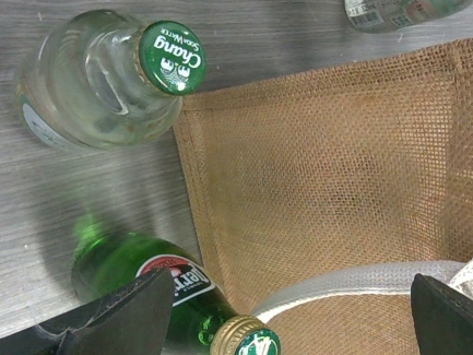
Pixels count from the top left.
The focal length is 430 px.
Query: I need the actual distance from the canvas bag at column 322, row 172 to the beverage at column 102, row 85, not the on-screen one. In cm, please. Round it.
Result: It comes to 12cm.
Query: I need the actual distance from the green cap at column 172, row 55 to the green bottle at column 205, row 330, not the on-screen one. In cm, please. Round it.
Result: It comes to 11cm.
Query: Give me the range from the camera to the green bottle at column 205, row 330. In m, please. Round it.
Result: Looks like 0.19m.
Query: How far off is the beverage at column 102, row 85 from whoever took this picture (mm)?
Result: I'd say 172mm.
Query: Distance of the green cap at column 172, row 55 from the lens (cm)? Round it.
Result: About 16cm.
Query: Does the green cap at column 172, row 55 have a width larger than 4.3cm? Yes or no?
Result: no
